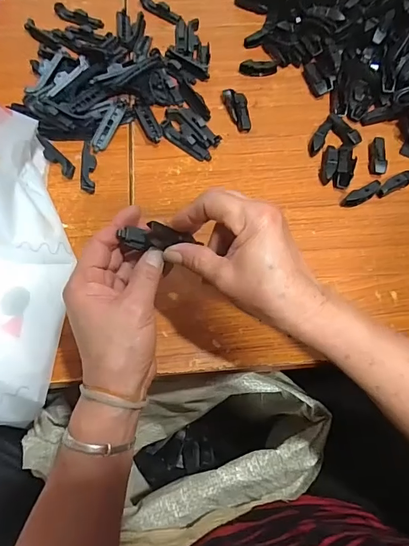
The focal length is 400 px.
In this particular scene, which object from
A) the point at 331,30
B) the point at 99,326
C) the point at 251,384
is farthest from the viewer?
the point at 331,30

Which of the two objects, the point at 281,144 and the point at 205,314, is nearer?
the point at 205,314

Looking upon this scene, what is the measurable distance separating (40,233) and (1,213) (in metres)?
0.042

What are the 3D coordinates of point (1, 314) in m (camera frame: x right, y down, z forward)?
(-0.205, 0.042, 0.402)

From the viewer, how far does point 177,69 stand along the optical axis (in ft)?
1.759

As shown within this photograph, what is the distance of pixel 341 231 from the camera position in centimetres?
45.9

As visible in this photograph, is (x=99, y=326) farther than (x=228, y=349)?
No

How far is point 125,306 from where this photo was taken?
28.9 centimetres

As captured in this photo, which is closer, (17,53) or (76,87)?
(76,87)

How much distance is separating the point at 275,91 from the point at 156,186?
0.221m

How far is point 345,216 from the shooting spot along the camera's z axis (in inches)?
18.44

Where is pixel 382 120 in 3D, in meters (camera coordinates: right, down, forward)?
(0.234, -0.199, 0.523)

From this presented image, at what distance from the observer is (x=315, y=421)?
0.446 metres

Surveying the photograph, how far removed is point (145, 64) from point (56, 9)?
0.195 meters

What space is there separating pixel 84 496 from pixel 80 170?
0.352m

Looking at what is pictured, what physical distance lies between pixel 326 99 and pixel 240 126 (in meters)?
0.130

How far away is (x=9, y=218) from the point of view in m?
0.391

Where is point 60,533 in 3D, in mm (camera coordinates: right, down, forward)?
(-96, 174, 267)

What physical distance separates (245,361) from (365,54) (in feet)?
1.469

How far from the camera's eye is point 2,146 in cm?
40.4

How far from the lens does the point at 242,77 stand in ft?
1.816

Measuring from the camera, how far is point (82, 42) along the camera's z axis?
55.2cm

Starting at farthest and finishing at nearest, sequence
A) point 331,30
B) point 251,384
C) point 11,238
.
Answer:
point 331,30 → point 251,384 → point 11,238
